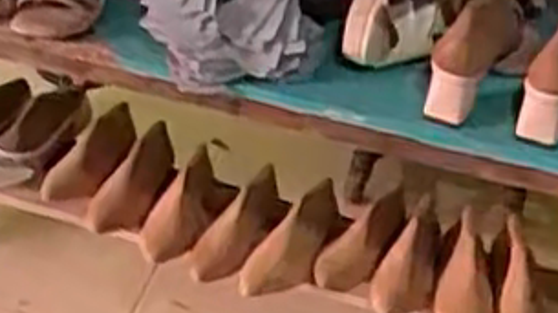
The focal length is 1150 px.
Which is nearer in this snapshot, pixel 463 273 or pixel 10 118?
pixel 463 273

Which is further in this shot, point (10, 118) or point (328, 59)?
point (10, 118)

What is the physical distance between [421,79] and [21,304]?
919mm

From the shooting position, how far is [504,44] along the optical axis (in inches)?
52.05

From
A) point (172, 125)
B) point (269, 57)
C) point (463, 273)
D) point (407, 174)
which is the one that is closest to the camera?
point (269, 57)

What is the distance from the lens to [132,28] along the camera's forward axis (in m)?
1.35

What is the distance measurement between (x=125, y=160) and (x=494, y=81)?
26.99 inches

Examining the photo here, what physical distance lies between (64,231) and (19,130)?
189mm

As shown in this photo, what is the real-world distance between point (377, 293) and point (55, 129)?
0.61m

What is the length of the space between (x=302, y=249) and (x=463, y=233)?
0.839 feet

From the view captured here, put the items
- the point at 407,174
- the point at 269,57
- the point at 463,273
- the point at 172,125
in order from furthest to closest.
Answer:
the point at 407,174 > the point at 172,125 > the point at 463,273 > the point at 269,57

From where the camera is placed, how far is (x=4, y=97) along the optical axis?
1870 mm

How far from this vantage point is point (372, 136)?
130.4 cm

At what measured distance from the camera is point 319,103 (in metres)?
1.29

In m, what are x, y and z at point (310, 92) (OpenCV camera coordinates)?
(0.035, -0.071, 1.285)

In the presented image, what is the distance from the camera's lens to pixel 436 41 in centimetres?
132.0

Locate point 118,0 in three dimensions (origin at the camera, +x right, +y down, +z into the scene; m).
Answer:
(-0.197, -0.190, 1.412)

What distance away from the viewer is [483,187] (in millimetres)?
2153

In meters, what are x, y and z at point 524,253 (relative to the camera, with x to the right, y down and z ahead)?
(0.354, 0.140, 1.665)

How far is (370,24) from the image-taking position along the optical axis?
129.9cm

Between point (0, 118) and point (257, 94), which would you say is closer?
point (257, 94)

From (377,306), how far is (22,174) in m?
0.56

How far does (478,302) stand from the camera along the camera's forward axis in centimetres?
163.4
